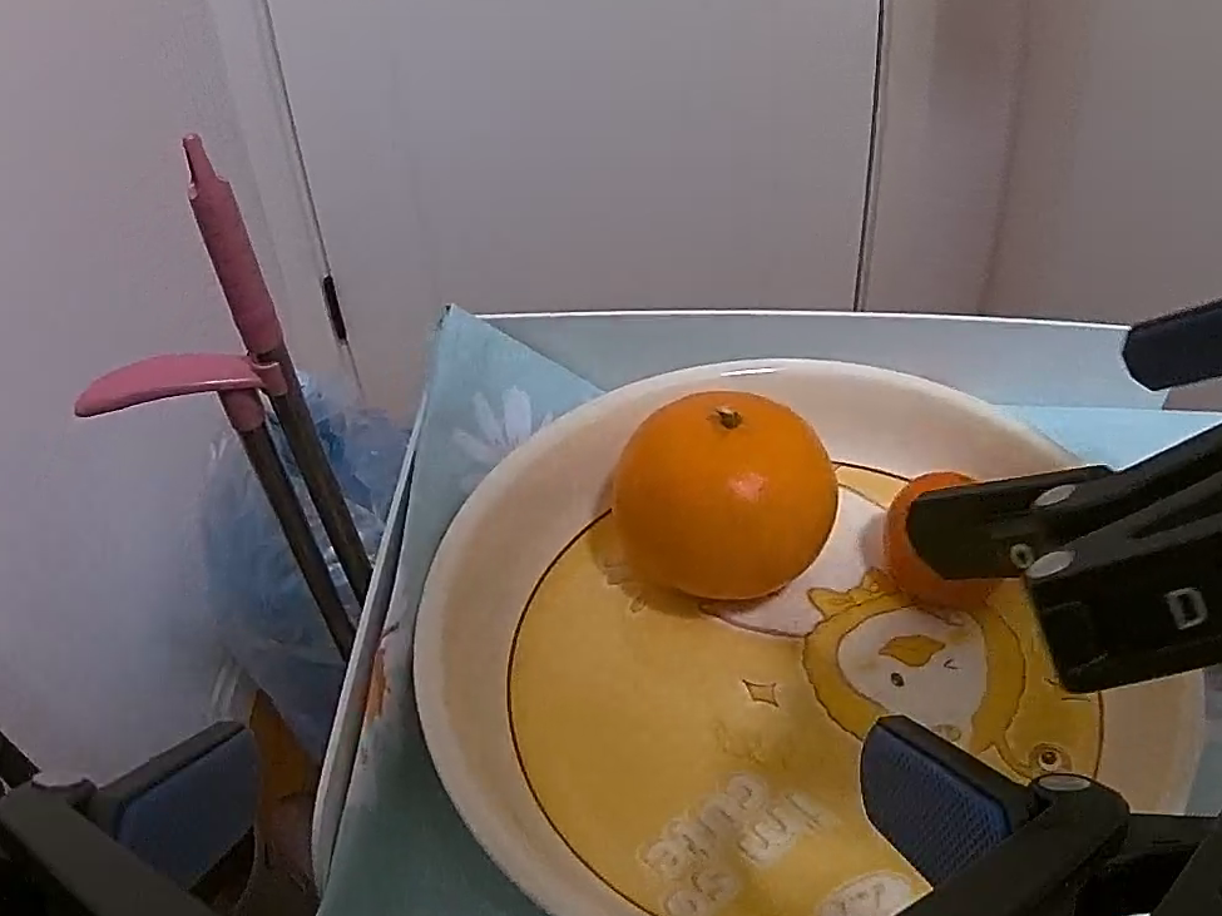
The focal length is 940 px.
How wide should I open the fingers to get around the large orange? Reply in plain English.

Approximately 6.0 centimetres.

Which one's nearer, the plate or the white door? Reply in plain English.

Pretty sure it's the plate.

How far into the scene is the large orange, counting from the camera? Reply in plain English.

About 23.1 centimetres from the camera.

Estimate the camera's range to the cloth-covered table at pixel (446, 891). Reply in plain English.

It's about 20.1 centimetres away.

